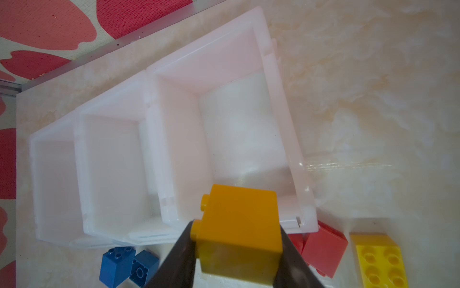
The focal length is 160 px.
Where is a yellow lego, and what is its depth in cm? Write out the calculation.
Position in the image: (235, 235)
Opposite edges: (193, 223), (281, 240)
Size in pixels = √((281 − 193)² + (240 − 223)²) = 90 px
Actual size ≈ 4.1 cm
Depth = focal length × actual size ÷ size in pixels = 160 × 4.1 ÷ 90 = 7.3 cm
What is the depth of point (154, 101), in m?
0.158
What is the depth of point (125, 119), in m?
0.246
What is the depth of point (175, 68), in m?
0.158
